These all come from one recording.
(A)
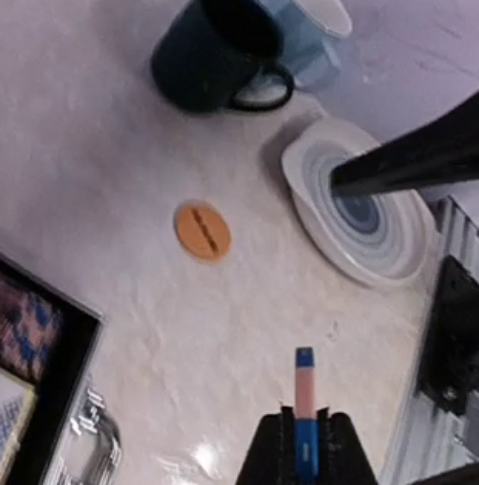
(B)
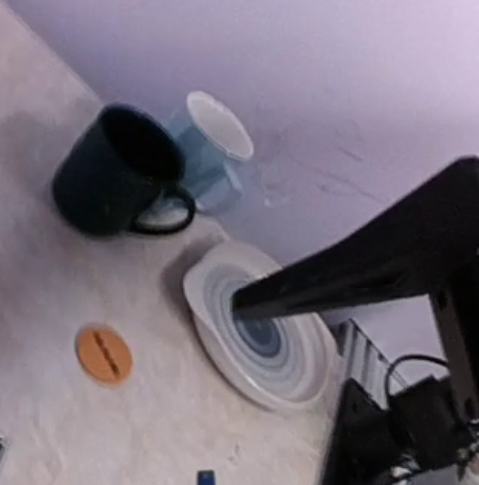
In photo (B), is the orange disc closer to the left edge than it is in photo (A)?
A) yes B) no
A
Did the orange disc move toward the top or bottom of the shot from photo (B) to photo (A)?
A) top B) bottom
A
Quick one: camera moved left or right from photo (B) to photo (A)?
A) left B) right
A
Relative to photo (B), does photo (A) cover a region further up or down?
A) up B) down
B
